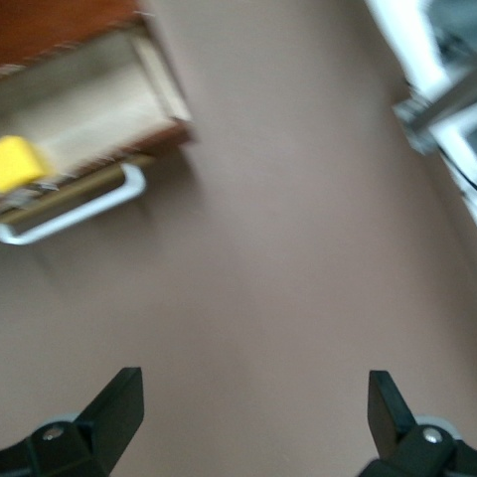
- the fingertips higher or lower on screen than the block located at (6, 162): lower
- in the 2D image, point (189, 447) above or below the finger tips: below
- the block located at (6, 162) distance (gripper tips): 39.2 centimeters
